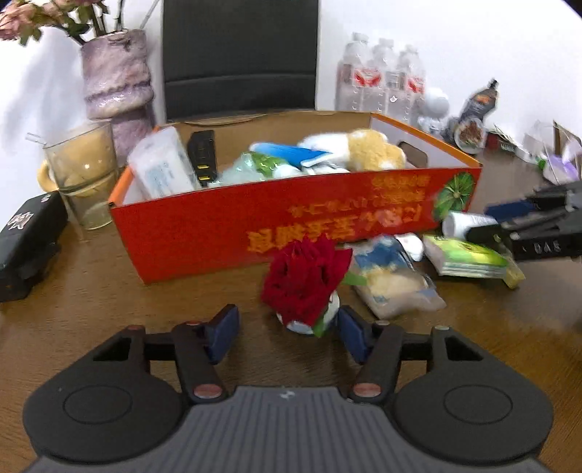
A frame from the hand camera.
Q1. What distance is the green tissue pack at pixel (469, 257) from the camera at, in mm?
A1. About 180 mm

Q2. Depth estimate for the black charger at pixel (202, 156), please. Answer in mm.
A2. About 275 mm

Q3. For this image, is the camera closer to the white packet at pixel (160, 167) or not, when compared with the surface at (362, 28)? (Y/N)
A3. Y

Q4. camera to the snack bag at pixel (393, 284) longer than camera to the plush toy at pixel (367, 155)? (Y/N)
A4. N

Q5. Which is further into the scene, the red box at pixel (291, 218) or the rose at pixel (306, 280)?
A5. The red box

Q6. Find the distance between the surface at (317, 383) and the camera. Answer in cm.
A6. About 13.3 cm

